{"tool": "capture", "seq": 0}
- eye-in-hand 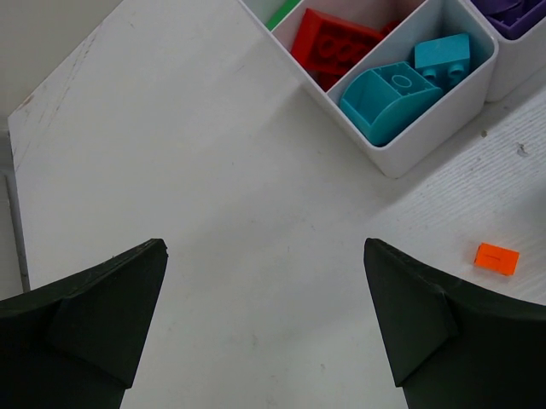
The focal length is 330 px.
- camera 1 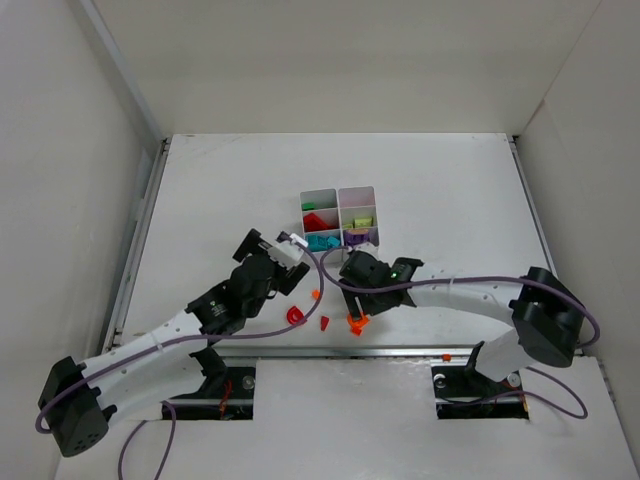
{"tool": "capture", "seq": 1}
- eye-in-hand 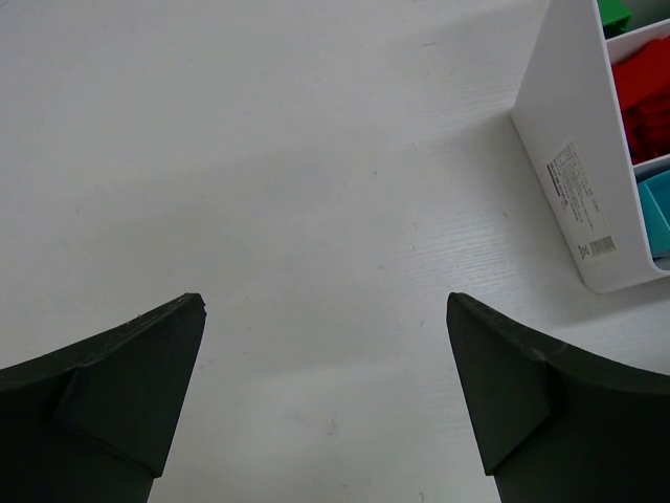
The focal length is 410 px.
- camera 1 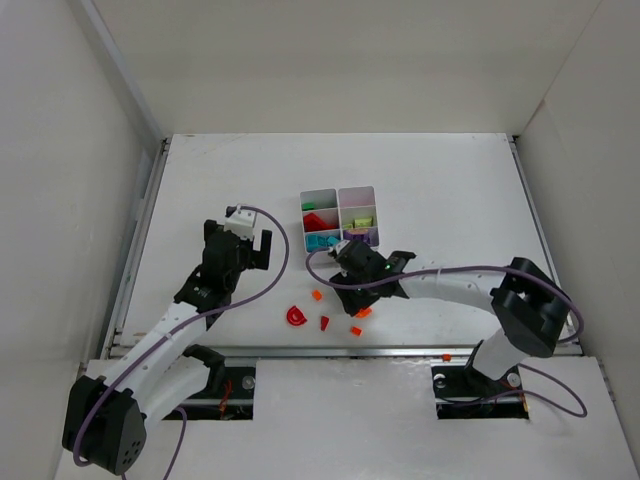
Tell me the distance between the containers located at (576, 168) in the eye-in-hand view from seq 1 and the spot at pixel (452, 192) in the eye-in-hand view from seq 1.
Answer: Roughly 3.1 in.
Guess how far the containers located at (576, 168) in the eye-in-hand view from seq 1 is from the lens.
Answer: Roughly 8.7 in.
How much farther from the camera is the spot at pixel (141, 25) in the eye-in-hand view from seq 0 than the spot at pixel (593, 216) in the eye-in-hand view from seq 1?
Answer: 10.0 in.
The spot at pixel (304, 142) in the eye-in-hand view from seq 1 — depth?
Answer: Roughly 12.1 in.
